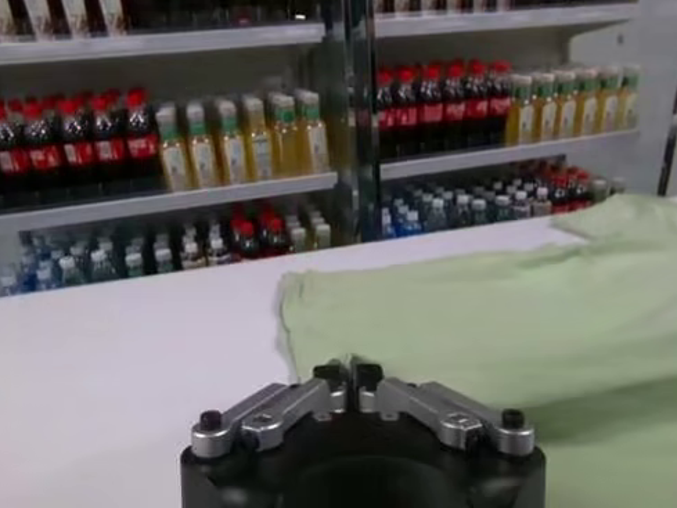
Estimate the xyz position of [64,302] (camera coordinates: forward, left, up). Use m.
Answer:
(0.423, 0.263, -0.046)

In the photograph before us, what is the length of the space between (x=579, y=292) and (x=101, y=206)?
102.9cm

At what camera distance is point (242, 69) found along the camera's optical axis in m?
1.353

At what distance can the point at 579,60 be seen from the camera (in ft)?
5.399

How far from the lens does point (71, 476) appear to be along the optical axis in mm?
236

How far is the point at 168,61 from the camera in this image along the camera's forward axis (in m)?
1.281

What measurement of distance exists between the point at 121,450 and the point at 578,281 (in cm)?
38.0

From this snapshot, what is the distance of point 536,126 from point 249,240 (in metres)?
0.901

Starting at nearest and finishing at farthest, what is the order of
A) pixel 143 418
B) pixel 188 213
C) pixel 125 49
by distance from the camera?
pixel 143 418 < pixel 125 49 < pixel 188 213

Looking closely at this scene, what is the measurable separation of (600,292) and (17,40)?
118.3 centimetres

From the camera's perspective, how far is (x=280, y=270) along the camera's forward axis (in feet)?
1.529

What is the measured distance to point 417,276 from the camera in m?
0.435

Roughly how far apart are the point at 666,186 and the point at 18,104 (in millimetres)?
1788

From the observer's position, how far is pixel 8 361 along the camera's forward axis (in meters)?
0.337

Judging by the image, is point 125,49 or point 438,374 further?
point 125,49

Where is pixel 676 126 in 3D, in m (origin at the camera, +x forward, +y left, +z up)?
(1.353, -0.971, 0.365)

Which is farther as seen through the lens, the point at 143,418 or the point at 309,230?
the point at 309,230

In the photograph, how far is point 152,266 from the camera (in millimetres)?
1207

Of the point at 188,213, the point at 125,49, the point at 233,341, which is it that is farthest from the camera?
the point at 188,213

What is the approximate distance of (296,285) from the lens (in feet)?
1.405

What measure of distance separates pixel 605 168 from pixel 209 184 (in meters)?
1.300

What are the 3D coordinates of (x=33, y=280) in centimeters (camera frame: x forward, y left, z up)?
(111.0, 76.9, -6.6)

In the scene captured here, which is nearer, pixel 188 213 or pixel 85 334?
pixel 85 334
